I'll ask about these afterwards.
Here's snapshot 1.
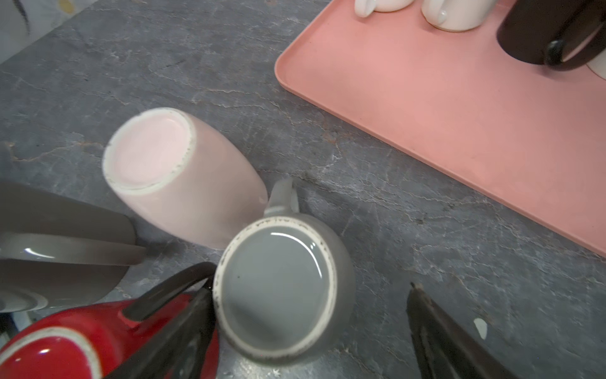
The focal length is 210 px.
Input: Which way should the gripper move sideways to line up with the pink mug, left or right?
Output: left
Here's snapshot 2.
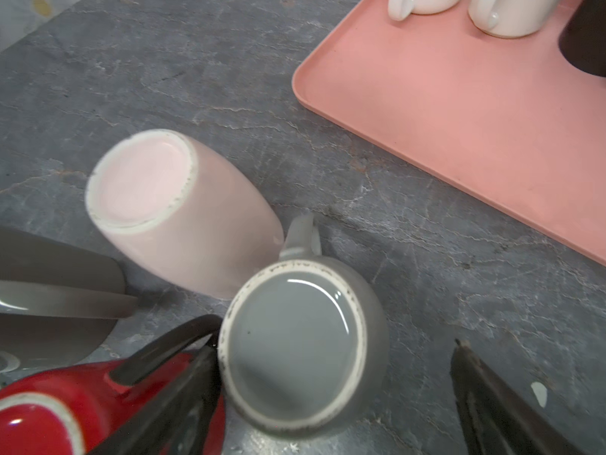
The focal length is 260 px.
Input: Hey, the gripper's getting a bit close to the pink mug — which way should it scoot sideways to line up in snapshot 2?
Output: left
